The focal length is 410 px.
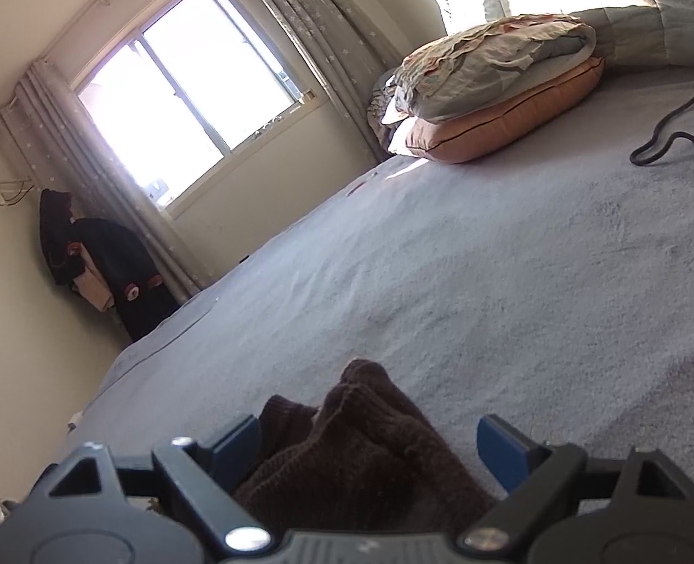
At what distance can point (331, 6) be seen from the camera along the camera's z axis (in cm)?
207.1

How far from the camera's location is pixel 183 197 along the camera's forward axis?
2543mm

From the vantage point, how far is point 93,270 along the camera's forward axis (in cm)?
222.8

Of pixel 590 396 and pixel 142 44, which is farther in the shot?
pixel 142 44

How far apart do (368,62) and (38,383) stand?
8.688ft

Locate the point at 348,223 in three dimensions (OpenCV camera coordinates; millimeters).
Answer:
(2, -133, 930)

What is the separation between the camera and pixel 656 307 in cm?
18.9

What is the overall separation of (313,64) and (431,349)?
228.9 cm

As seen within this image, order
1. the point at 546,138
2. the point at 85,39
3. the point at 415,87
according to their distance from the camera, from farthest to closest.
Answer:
the point at 85,39 > the point at 415,87 > the point at 546,138

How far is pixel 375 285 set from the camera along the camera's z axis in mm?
502

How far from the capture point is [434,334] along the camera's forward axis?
1.079 ft

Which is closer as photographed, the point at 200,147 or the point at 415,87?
the point at 415,87

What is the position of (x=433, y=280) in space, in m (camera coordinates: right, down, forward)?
(0.087, -0.002, 0.408)

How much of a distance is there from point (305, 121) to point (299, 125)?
4.9 cm

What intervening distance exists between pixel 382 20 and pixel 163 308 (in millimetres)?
2288

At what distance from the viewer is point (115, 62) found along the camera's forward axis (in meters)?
2.28

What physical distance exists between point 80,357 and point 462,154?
8.210ft

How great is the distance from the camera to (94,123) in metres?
2.28

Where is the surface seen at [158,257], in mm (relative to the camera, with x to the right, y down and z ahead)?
(-1238, -180, 2493)

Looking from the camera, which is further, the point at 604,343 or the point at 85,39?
the point at 85,39

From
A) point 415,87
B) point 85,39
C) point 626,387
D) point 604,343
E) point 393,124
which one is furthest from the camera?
point 85,39

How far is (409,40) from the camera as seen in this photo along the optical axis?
7.252ft

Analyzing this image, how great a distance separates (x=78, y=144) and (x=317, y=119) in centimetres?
165.8
